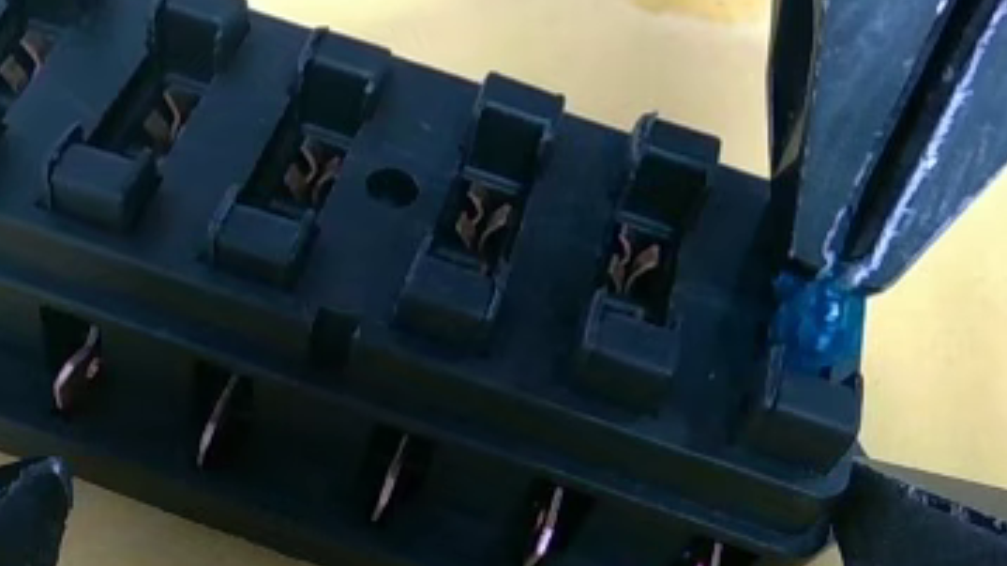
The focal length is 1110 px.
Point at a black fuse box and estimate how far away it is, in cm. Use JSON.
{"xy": [420, 328], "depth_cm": 9.5}
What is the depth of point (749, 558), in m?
0.102
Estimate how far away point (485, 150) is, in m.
0.108
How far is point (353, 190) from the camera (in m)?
0.104
